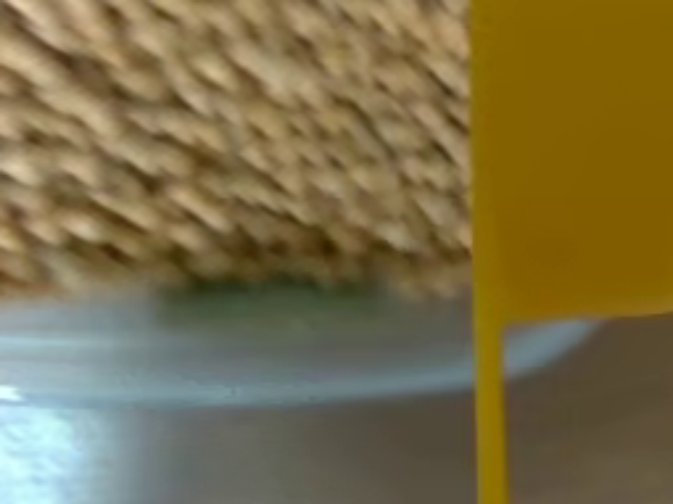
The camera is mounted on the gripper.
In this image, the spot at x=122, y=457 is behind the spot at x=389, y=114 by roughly 7.3 cm.
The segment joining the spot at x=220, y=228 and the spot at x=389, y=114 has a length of 4.2 cm.
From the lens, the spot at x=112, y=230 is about 17.5 cm away.
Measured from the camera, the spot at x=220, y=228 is 18.1 cm away.
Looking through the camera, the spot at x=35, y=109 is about 16.5 cm away.
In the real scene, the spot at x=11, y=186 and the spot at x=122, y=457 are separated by 11.4 cm, point to point.
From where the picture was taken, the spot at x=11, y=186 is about 16.7 cm away.
